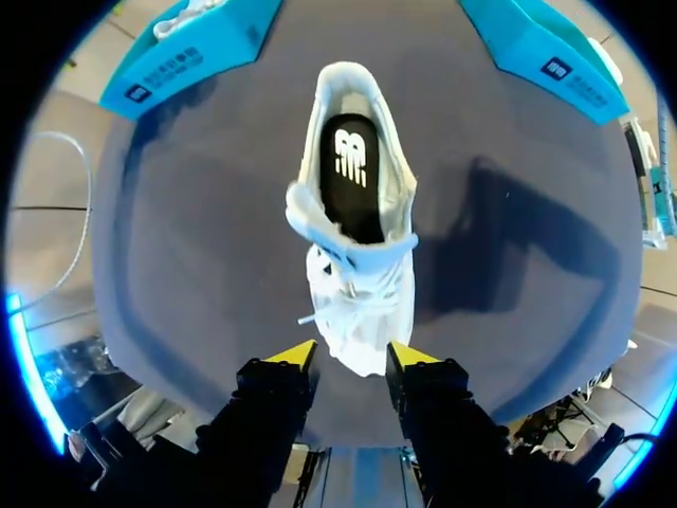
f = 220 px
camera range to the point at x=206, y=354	272 millimetres
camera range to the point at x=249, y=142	243 millimetres
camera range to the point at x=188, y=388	283 millimetres
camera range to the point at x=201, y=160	247 millimetres
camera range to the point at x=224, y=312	263 millimetres
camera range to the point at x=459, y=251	244 millimetres
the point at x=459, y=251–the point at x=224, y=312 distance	314 millimetres
